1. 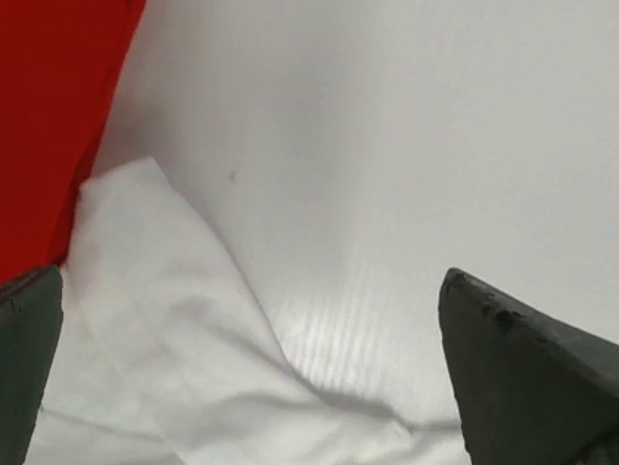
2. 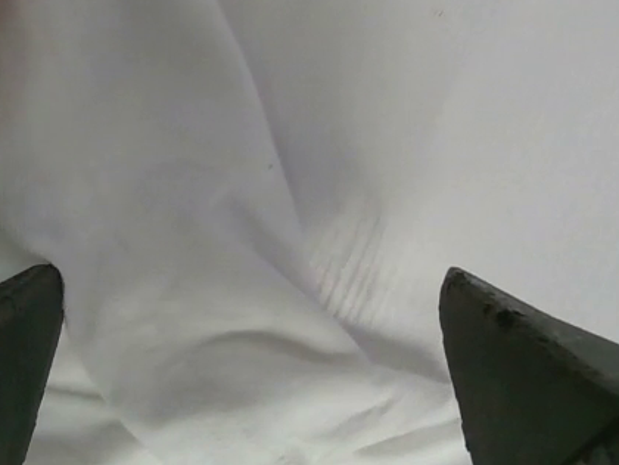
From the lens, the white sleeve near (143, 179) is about 15cm away.
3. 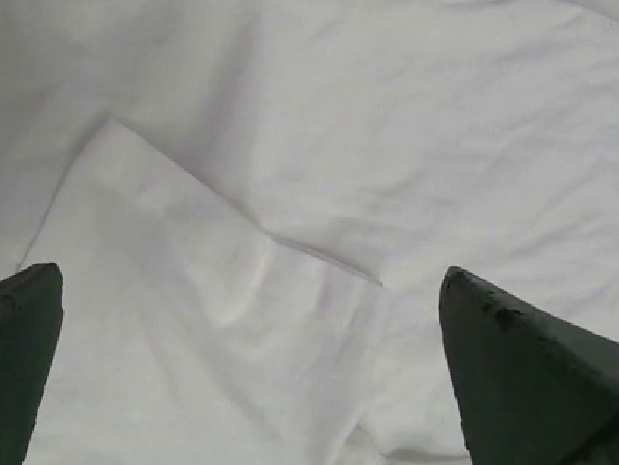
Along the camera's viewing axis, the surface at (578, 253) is 31cm out.
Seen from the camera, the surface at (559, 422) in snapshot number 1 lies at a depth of 9cm.
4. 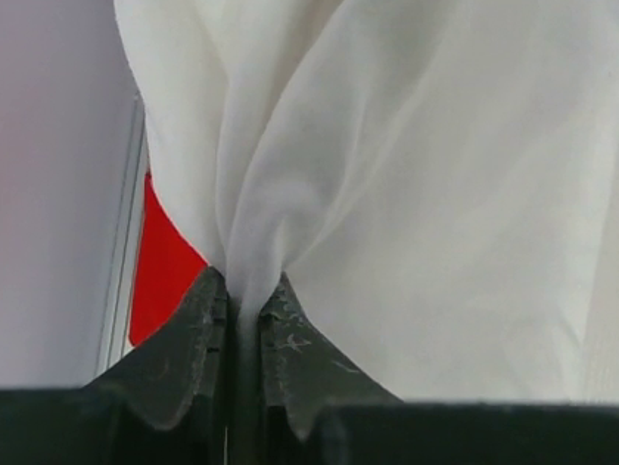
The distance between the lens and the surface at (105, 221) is 50cm.
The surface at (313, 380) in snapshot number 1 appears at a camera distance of 28cm.
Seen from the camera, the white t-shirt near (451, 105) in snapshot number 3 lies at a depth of 28cm.
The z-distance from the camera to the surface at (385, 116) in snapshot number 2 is 17cm.
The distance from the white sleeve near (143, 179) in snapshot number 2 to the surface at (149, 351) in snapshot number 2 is 4cm.
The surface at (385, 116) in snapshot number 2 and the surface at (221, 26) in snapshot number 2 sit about 5cm from each other.
